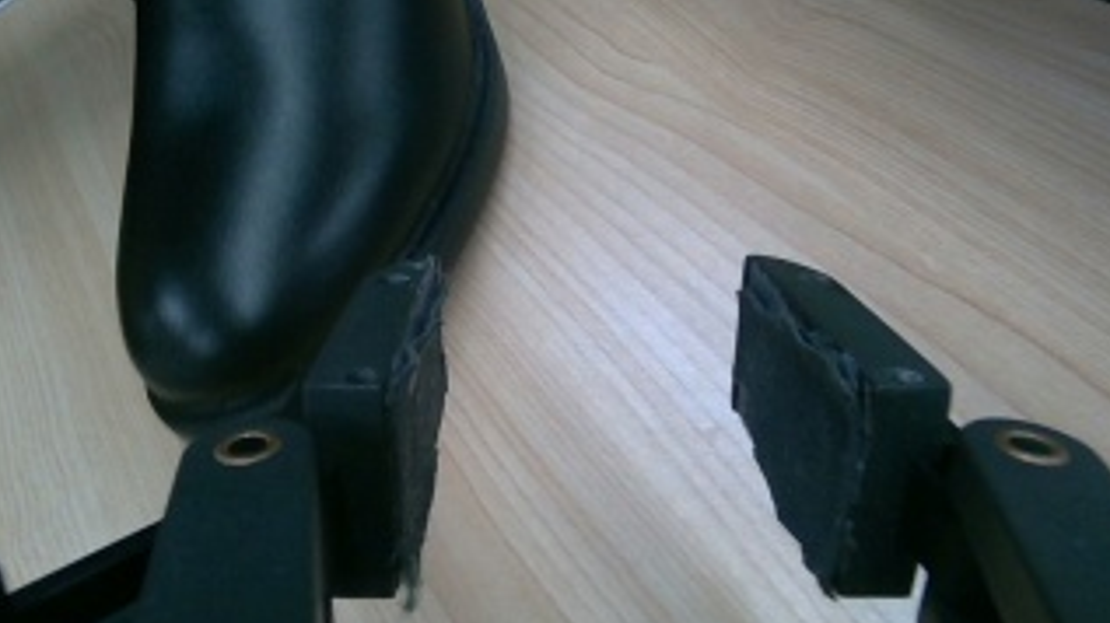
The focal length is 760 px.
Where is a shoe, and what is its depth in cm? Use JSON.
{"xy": [316, 127], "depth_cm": 19.1}
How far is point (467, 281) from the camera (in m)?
0.211
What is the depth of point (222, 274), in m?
0.181
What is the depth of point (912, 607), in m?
0.145
